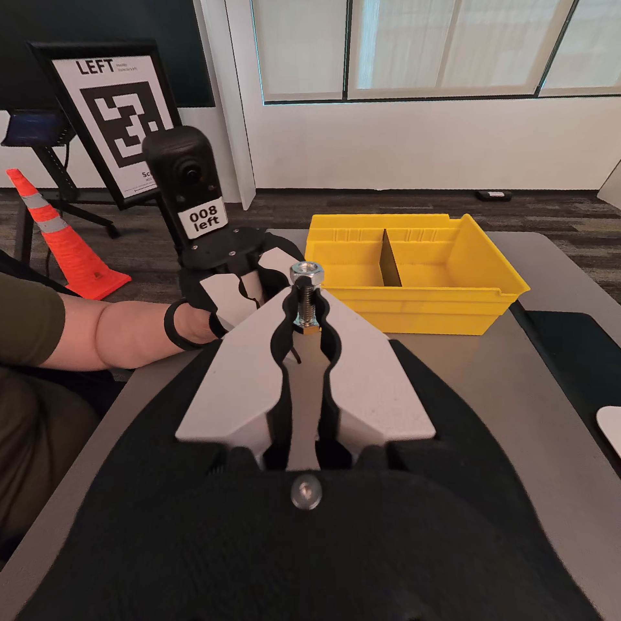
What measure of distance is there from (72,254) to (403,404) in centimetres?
196.8

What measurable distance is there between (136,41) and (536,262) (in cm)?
97.3

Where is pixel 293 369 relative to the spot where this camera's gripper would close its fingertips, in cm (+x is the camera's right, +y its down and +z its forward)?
(-2.2, 9.7, 21.4)

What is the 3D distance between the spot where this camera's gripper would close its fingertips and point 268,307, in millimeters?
45

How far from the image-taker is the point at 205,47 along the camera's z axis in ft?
5.843

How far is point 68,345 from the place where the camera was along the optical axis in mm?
342

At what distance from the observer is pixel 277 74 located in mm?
2162

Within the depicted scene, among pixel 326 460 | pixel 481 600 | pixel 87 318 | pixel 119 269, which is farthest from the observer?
pixel 119 269

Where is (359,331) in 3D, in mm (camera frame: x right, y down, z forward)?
(19, 8, 99)

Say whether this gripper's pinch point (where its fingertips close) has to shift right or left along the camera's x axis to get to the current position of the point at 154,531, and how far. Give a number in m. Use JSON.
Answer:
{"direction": "left", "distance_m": 0.025}

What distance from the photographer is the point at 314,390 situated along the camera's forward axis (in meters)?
0.344

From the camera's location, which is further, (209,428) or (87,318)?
(87,318)

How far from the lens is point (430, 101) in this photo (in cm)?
214.8

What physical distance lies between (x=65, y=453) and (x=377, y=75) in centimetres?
288.5

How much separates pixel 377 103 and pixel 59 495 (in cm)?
283.7

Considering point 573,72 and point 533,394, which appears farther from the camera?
point 573,72

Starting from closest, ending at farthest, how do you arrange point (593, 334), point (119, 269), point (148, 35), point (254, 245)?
point (254, 245) < point (593, 334) < point (148, 35) < point (119, 269)

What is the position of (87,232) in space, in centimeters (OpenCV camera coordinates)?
(-190.4, -67.1, 222.8)

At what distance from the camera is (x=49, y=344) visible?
32.9 cm

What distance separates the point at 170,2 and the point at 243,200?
1525 mm

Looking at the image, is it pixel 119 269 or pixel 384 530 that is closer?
pixel 384 530

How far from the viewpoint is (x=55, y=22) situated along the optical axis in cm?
96.6

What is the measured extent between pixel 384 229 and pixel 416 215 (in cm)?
6.0

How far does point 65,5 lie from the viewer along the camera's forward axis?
931mm

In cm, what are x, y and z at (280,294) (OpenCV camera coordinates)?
(-1.4, -0.8, 12.3)

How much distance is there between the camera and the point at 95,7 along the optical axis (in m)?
0.924

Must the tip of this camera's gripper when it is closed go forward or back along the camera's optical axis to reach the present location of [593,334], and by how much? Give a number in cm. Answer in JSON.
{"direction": "forward", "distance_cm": 23.9}
